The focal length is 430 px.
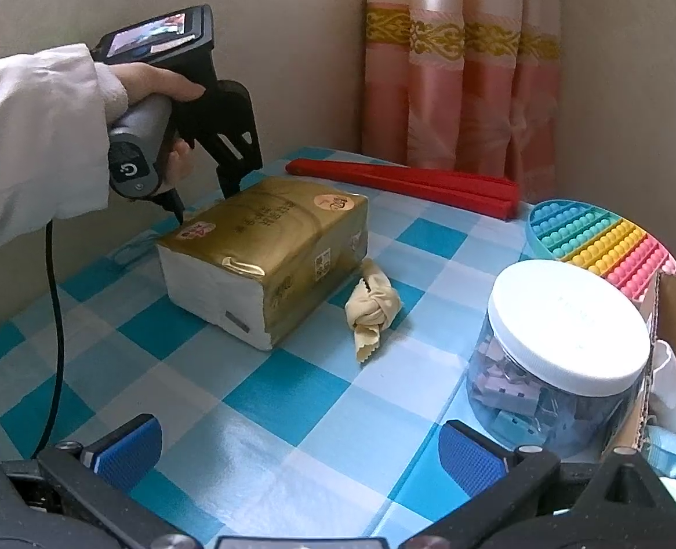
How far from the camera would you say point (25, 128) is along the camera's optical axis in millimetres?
147

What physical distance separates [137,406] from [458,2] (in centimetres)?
57.9

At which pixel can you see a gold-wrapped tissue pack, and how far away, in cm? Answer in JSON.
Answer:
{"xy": [265, 254], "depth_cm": 26.0}

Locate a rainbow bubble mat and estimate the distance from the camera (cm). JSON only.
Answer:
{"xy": [600, 243], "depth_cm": 40.0}

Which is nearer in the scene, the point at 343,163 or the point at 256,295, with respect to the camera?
the point at 256,295

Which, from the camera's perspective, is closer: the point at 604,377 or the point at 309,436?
the point at 604,377

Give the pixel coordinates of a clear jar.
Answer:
[554,364]

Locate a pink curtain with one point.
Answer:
(462, 69)

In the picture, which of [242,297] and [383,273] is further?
[383,273]

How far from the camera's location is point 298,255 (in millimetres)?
269

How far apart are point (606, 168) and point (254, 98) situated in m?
0.926

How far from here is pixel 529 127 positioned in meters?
0.862

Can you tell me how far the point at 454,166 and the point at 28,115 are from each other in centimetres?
56.2

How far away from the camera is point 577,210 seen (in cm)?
45.8

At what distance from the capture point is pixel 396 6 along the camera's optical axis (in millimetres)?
570

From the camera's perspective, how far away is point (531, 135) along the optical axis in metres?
0.885

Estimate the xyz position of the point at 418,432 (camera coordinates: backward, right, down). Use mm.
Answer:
(-228, 46, 87)

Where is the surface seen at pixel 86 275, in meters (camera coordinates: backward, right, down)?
(-0.346, -0.226, -0.004)

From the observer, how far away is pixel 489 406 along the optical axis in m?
0.228

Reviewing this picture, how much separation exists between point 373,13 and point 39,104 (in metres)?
0.587

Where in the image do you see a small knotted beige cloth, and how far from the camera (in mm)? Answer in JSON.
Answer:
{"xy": [372, 306], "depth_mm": 280}

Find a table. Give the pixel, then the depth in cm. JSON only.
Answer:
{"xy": [294, 417], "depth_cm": 23.4}

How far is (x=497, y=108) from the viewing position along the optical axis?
2.004ft
